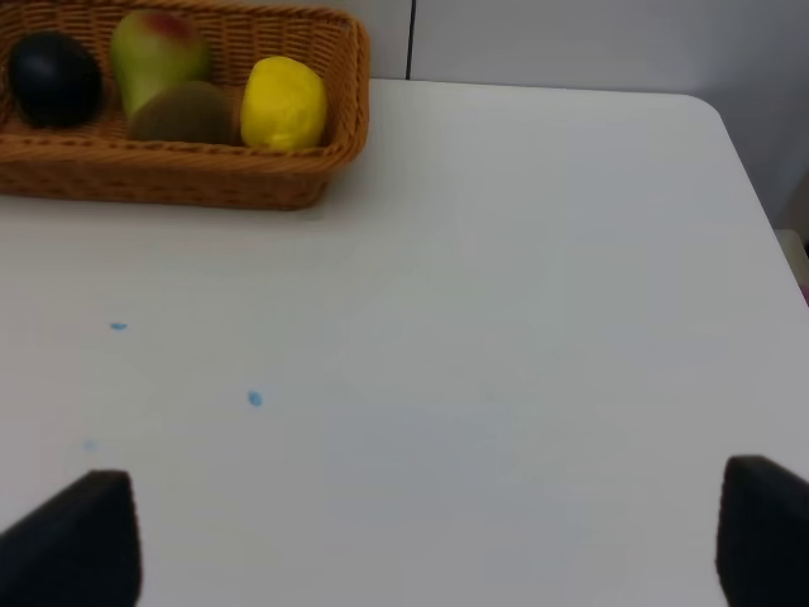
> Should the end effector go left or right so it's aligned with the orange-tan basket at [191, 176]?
Left
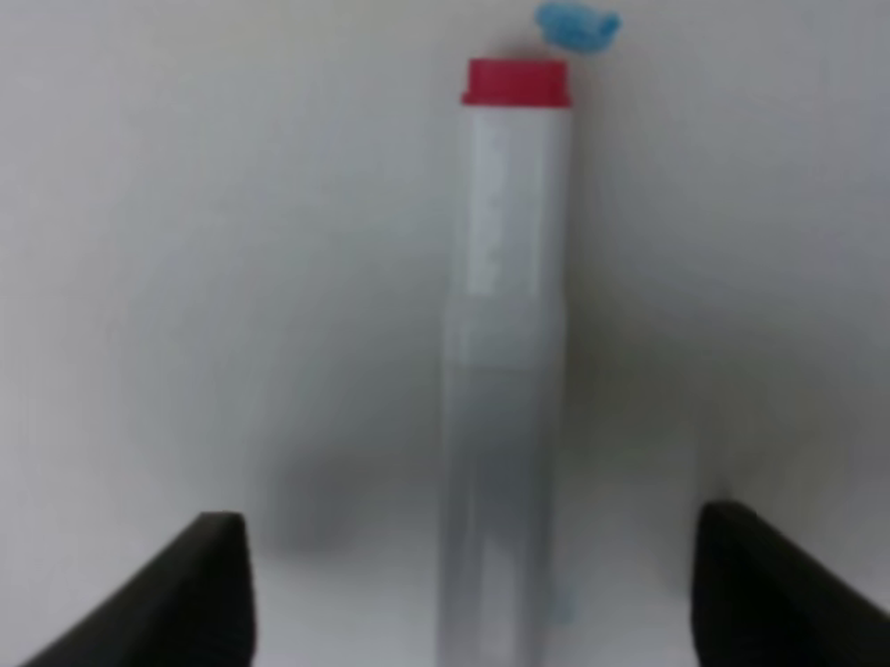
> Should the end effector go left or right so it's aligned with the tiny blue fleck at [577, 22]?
Right
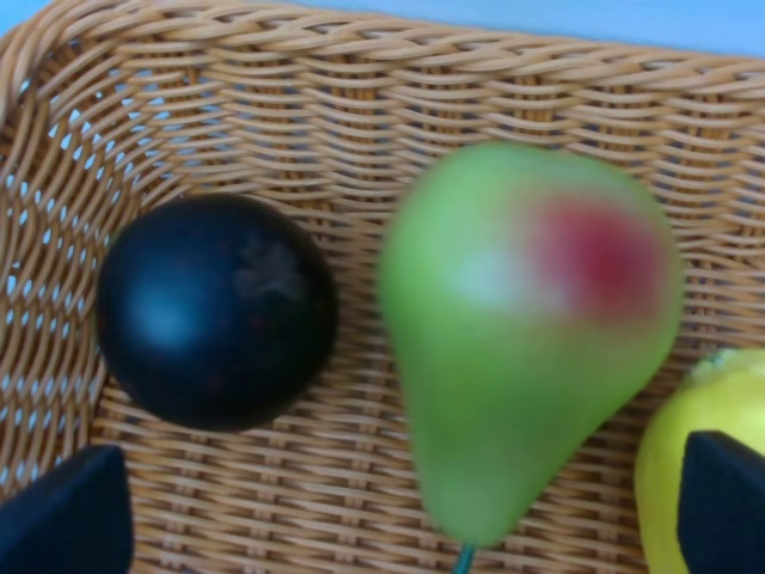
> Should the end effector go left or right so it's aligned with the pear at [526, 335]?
Right
